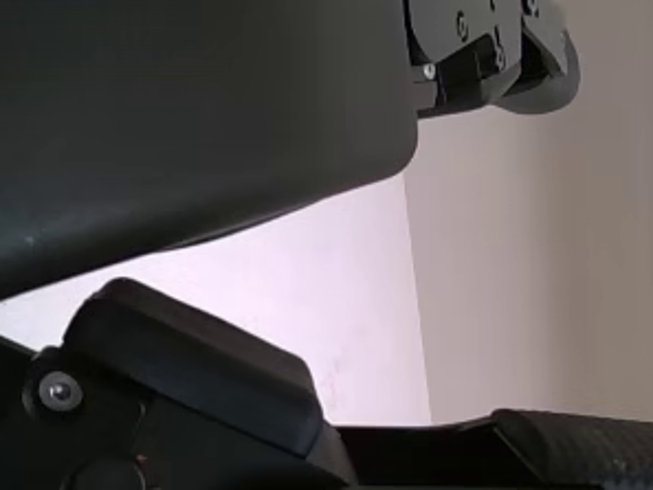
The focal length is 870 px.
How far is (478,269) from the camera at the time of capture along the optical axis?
0.545 m

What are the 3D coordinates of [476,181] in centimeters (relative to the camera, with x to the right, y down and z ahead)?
(9.2, -3.8, 53.9)

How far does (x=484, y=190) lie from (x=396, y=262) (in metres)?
0.071

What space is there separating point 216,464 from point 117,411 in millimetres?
11

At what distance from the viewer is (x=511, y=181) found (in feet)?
1.745

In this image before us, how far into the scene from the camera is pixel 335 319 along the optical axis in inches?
17.69

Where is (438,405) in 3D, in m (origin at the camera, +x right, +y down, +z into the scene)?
(0.075, 0.107, 0.568)

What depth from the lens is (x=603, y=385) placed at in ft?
1.737

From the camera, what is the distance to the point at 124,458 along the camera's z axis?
0.082 metres

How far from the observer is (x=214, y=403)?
0.085 metres

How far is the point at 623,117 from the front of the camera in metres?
0.499

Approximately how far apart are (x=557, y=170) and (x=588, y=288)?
0.243ft

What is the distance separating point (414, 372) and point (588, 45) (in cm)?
21.9

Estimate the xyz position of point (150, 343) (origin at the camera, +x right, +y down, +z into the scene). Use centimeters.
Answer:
(-1.8, 1.0, 8.6)

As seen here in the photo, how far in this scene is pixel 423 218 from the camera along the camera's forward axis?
0.550m

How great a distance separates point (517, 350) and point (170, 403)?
484mm

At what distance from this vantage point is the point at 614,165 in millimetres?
506

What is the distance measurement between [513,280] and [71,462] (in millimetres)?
481
